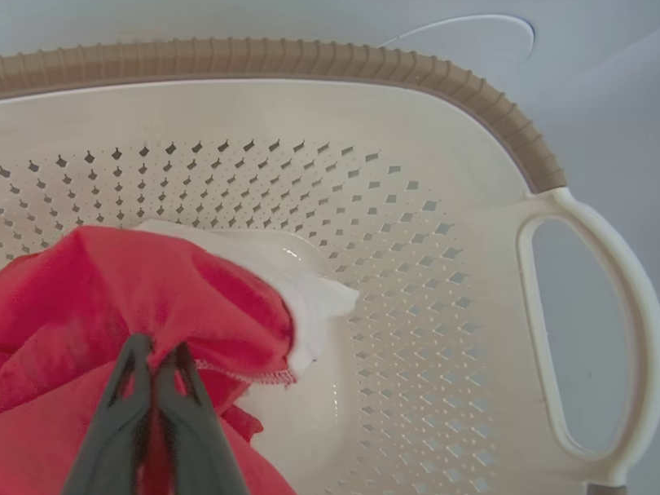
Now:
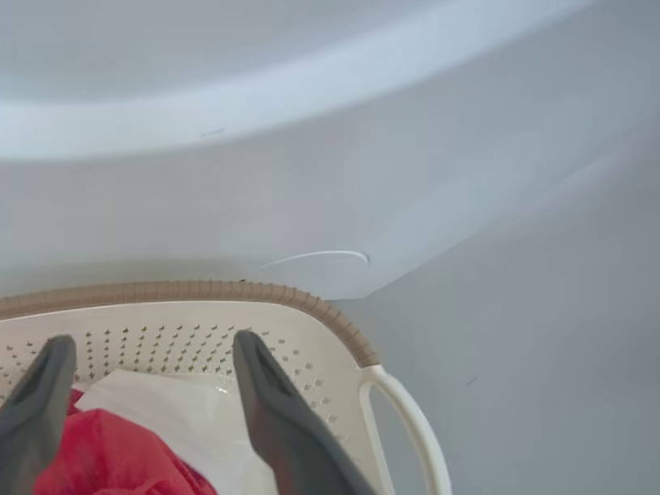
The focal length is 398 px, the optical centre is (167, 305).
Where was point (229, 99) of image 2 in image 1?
out of view
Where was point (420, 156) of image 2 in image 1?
out of view
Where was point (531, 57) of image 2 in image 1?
out of view
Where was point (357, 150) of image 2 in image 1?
out of view
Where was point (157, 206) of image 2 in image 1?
out of view
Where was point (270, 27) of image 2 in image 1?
out of view
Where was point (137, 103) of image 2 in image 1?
out of view
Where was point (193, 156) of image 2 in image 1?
out of view
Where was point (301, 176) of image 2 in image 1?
out of view
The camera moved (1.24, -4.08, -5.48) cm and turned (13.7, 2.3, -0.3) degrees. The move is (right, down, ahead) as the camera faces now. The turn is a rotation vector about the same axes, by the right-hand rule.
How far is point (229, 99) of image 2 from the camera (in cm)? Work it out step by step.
Match in image 1: out of view, so can't triangulate
Depth by eye ≈ 15.6 cm
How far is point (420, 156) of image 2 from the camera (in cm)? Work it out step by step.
Match in image 1: out of view, so can't triangulate
Depth by eye ≈ 21.0 cm
